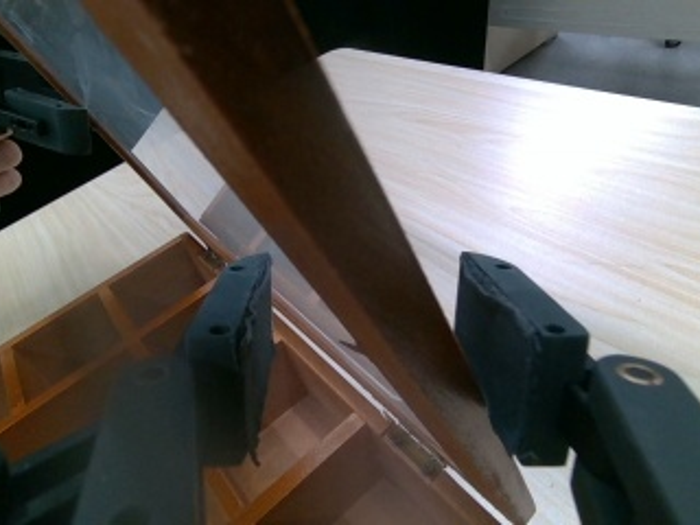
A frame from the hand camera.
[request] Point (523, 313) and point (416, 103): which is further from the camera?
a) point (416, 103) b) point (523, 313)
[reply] a)
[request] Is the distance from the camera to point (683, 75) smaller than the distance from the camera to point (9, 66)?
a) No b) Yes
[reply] a)
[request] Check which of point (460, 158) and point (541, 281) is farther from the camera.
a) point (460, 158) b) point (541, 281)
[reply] a)
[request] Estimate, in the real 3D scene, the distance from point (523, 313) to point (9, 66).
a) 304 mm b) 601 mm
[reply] a)
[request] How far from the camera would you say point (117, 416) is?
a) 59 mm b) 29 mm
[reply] a)
